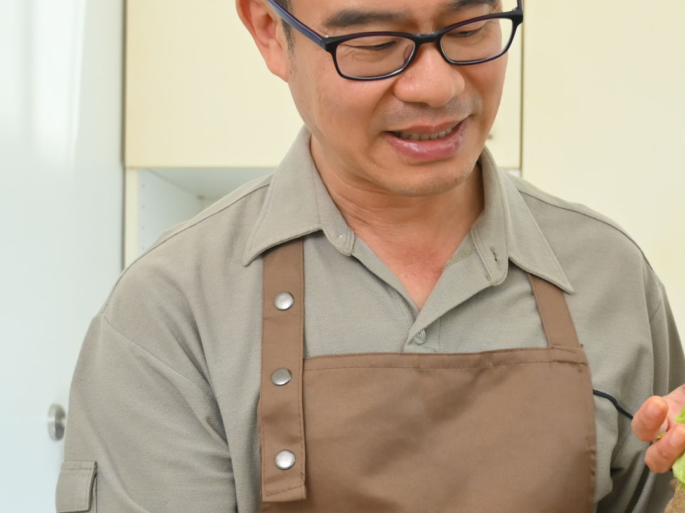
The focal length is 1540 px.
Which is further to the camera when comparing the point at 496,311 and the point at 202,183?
the point at 202,183

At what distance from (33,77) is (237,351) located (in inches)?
59.1

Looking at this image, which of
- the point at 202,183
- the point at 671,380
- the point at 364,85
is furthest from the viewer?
the point at 202,183

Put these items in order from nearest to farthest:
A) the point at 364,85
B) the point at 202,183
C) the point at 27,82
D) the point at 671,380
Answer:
the point at 364,85 → the point at 671,380 → the point at 27,82 → the point at 202,183

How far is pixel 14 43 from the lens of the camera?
272 cm

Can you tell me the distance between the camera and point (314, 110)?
139 centimetres

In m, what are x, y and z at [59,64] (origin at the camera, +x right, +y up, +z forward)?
(-0.52, 0.36, 2.98)

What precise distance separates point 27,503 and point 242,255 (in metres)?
1.48

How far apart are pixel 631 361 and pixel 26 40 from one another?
5.23 ft

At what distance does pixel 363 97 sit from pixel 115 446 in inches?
15.5

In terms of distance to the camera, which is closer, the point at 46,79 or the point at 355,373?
the point at 355,373

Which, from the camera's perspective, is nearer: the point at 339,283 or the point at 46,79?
the point at 339,283

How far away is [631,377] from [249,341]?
0.38 metres

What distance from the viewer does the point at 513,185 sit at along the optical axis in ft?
5.28

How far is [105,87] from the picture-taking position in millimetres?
3284

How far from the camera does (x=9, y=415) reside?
2697 millimetres

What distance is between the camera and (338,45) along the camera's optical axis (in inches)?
52.2

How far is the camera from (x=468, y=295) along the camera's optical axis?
147 centimetres

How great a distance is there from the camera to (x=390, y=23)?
4.30 ft

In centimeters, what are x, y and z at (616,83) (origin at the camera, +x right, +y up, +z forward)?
(58, 37, 320)

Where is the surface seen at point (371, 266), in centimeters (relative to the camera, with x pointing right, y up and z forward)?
(3, -1, 148)

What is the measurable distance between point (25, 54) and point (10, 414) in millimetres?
623

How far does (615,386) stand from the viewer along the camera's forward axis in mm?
1496
